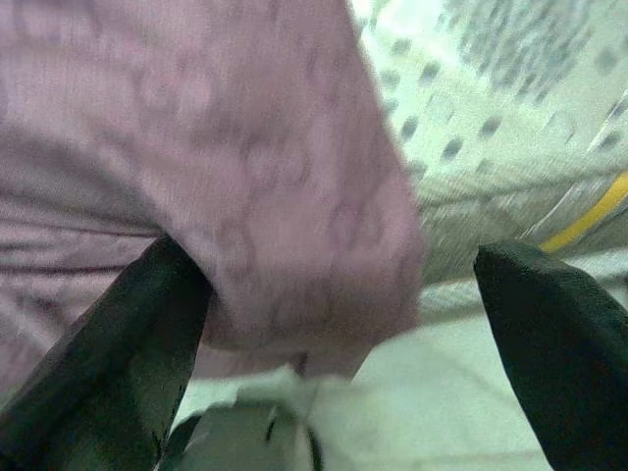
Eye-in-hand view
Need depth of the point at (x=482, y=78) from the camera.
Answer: In camera coordinates, the point at (x=482, y=78) has a depth of 17.0 cm.
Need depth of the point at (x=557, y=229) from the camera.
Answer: In camera coordinates, the point at (x=557, y=229) has a depth of 17.9 cm.
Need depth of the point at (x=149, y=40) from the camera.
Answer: In camera coordinates, the point at (x=149, y=40) has a depth of 8.3 cm.
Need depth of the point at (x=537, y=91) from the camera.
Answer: In camera coordinates, the point at (x=537, y=91) has a depth of 17.0 cm.
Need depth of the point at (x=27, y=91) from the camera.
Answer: In camera coordinates, the point at (x=27, y=91) has a depth of 7.7 cm.
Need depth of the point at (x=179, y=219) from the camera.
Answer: In camera coordinates, the point at (x=179, y=219) has a depth of 7.2 cm.
